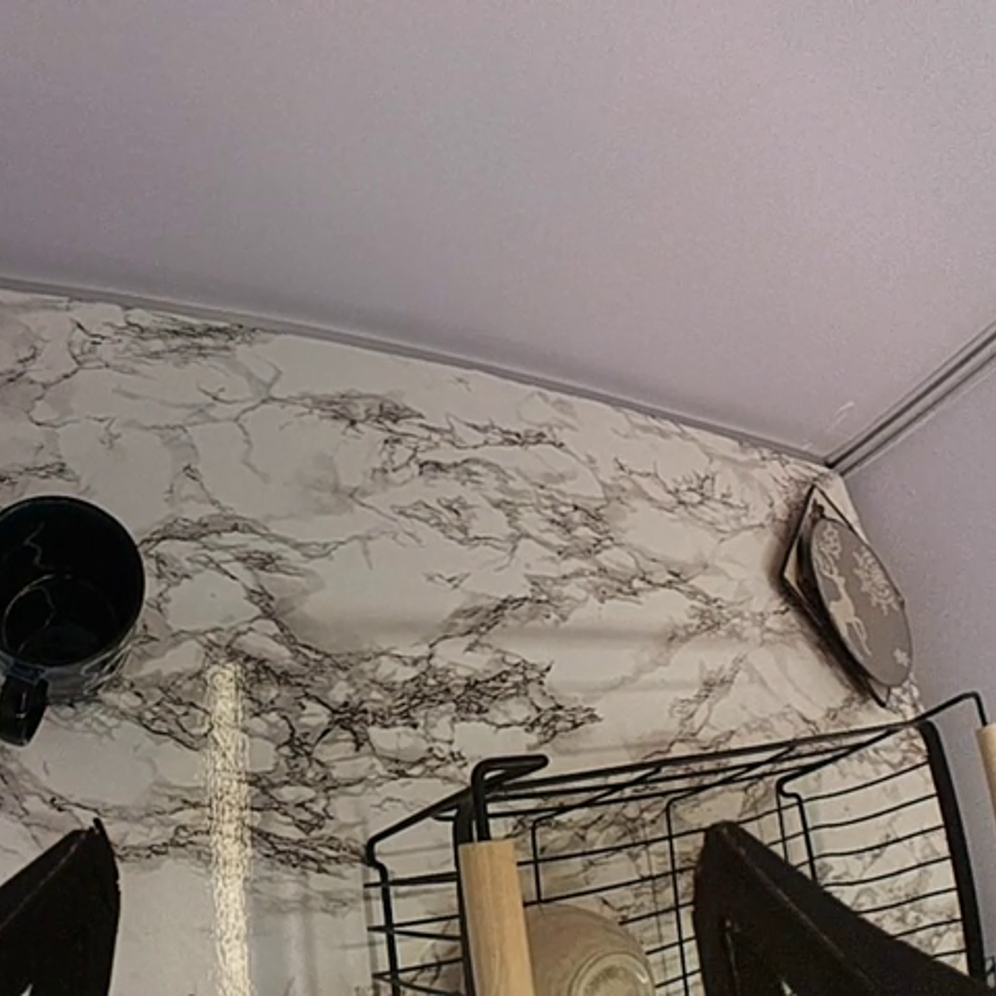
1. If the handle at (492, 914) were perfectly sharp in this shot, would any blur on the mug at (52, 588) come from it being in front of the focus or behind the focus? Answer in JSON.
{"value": "behind the focus"}
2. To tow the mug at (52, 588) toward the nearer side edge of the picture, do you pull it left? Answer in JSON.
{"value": "yes"}
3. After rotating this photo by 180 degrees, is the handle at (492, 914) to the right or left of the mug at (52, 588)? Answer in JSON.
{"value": "left"}
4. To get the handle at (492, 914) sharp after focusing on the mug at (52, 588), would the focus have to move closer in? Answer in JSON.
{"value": "yes"}
